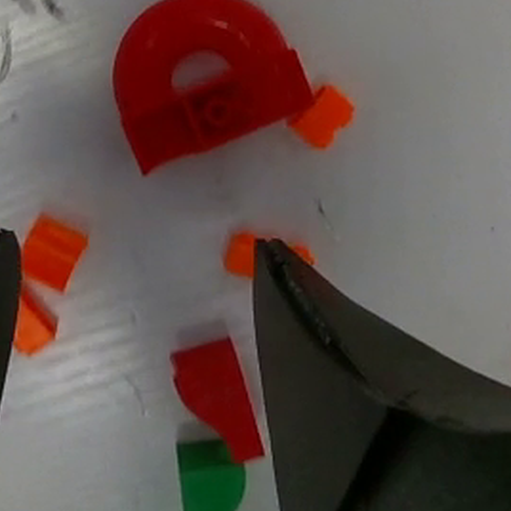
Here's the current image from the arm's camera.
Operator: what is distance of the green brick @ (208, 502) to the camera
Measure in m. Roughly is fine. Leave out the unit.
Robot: 0.22
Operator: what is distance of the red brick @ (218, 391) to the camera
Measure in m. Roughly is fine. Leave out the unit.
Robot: 0.21
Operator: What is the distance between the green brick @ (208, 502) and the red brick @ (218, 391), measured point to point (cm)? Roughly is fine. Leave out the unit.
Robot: 4
